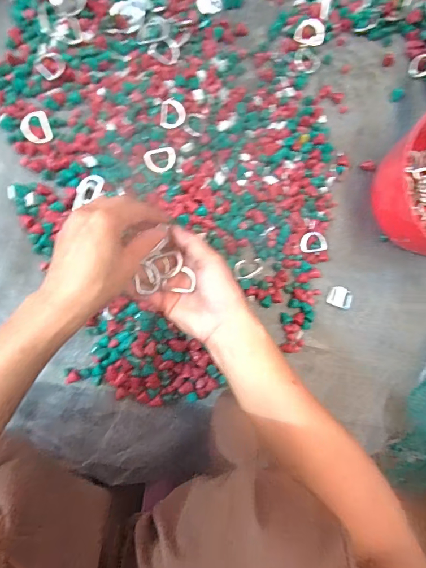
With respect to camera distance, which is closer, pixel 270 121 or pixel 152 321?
pixel 152 321

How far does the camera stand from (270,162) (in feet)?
1.49

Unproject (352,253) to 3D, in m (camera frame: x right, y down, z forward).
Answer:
(0.191, -0.042, 0.477)

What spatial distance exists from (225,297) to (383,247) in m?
0.29

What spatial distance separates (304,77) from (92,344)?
0.44 meters

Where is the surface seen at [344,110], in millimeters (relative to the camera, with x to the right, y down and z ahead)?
(179, -236, 474)

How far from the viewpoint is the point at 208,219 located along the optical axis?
0.43 meters

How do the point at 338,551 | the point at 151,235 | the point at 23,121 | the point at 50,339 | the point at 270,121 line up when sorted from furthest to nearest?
1. the point at 270,121
2. the point at 23,121
3. the point at 151,235
4. the point at 50,339
5. the point at 338,551

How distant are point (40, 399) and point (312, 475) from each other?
0.31 metres

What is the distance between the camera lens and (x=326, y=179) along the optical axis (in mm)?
465

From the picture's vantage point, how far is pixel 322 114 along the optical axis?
461mm

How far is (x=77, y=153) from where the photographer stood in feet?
1.39

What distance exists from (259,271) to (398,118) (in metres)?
0.29

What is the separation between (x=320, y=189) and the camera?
461 mm

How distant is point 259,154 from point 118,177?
0.588ft

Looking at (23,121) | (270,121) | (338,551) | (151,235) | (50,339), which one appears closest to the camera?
(338,551)

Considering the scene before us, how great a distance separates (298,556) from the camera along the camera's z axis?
0.17 m

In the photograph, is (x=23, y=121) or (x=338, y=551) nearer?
(x=338, y=551)

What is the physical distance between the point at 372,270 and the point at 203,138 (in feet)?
0.94

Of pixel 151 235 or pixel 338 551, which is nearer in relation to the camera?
pixel 338 551

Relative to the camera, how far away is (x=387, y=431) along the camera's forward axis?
1.496ft

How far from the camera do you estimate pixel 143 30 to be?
0.43 m

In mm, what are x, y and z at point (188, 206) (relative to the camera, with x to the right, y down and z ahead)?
(-30, -94, 423)
